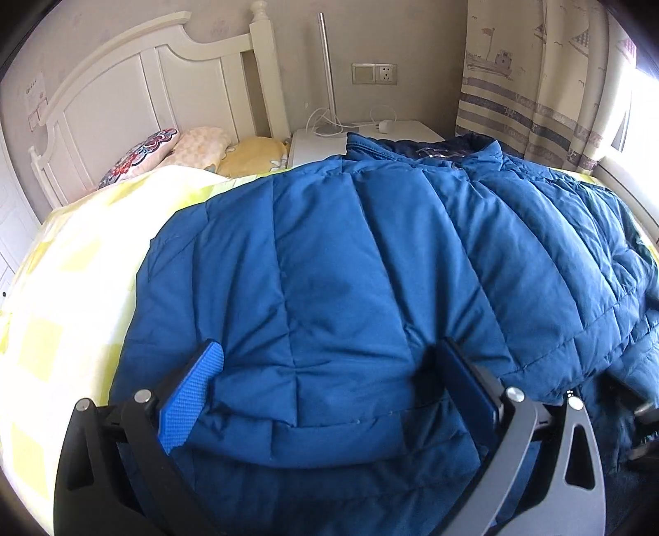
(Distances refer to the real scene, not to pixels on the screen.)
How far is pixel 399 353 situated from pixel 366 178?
10.8 centimetres

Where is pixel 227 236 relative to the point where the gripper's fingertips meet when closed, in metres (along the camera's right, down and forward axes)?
(-0.056, -0.054, 0.002)

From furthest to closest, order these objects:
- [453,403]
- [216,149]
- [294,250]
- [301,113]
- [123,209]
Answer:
[301,113] → [216,149] → [123,209] → [294,250] → [453,403]

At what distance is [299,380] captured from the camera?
0.303ft

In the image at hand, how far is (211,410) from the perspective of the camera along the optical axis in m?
0.086

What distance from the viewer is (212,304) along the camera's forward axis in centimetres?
11.2

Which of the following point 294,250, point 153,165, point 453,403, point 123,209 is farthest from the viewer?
point 153,165

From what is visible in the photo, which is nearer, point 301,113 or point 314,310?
point 314,310

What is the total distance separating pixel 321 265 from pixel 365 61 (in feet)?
3.303

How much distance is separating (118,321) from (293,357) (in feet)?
0.625

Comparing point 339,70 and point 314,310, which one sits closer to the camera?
point 314,310

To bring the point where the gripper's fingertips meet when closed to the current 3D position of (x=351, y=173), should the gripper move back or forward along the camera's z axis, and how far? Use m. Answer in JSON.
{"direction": "forward", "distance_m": 0.030}

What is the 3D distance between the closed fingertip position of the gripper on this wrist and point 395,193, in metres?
0.089

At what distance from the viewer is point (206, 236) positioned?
137mm

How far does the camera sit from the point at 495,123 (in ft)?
1.893

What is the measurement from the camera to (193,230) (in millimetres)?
147

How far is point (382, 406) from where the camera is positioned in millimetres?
88

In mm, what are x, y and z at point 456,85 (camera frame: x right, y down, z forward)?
(546, -793, 761)

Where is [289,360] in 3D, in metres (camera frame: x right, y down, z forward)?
(-0.015, 0.035, 0.095)

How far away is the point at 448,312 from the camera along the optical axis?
10.2 centimetres

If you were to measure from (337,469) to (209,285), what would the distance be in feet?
0.336

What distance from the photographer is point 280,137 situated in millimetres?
881

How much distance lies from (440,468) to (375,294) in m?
0.081

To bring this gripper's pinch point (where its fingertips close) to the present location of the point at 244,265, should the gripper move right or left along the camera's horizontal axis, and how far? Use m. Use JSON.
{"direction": "left", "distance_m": 0.041}

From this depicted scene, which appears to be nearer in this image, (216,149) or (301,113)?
(216,149)

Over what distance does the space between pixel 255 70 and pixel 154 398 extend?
101.0 centimetres

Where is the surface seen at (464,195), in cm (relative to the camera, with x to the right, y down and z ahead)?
(8.6, -4.8, 13.9)
